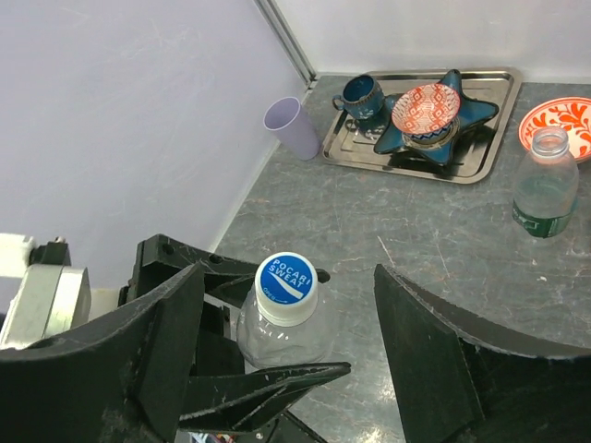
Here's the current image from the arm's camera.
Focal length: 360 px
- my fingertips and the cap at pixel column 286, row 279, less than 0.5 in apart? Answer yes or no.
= No.
